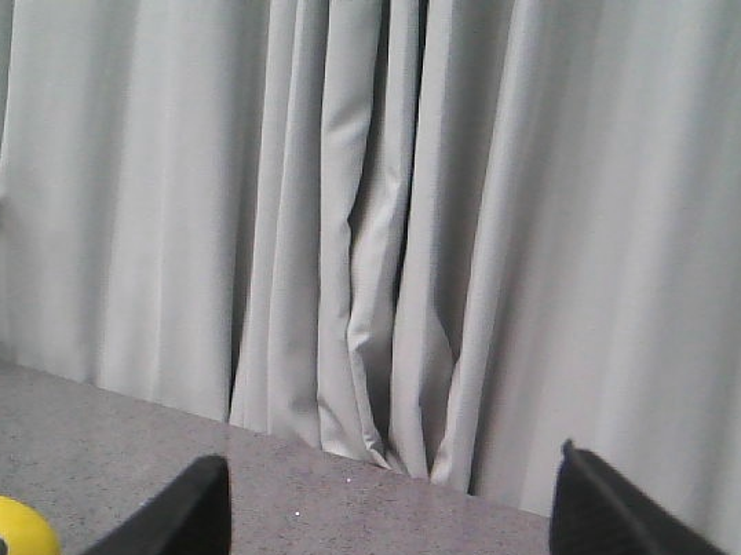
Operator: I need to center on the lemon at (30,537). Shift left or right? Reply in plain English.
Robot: The lemon at (30,537) lies to the gripper's left.
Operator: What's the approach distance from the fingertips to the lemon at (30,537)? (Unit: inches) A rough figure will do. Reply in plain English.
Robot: Moving straight along its axis, the tool tip reaches the level of the lemon at (30,537) after 9 inches.
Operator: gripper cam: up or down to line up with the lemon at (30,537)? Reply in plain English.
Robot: In the wrist camera image, pointing straight at the lemon at (30,537) requires the gripper to move down.
